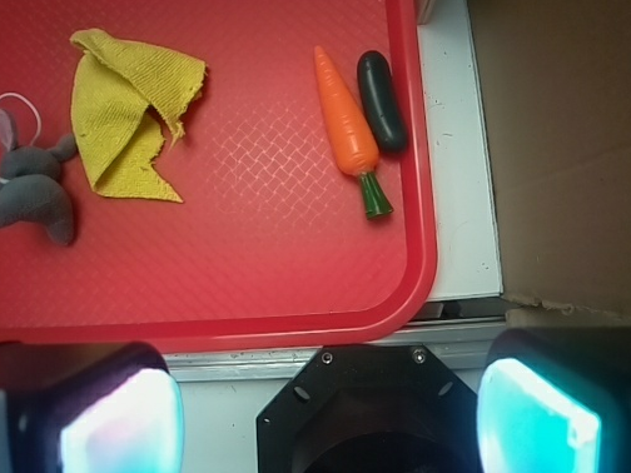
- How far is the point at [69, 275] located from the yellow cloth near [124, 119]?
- Approx. 0.118 metres
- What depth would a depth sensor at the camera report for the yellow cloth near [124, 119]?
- Approx. 0.269 metres
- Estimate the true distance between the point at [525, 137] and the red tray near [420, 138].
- Approx. 0.067 metres
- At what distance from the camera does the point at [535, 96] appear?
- Approx. 0.223 metres
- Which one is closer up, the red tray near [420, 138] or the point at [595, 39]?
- The point at [595, 39]
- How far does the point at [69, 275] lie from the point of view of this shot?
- Approx. 0.288 metres
